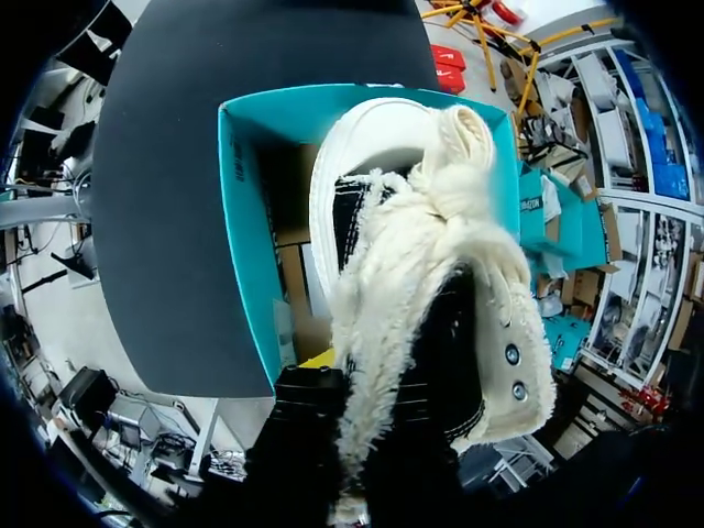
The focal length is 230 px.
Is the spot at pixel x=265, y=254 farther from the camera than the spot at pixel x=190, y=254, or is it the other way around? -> the spot at pixel x=190, y=254
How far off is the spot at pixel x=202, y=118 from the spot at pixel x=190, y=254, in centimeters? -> 21 centimeters
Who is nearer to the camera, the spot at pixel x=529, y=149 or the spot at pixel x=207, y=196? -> the spot at pixel x=207, y=196
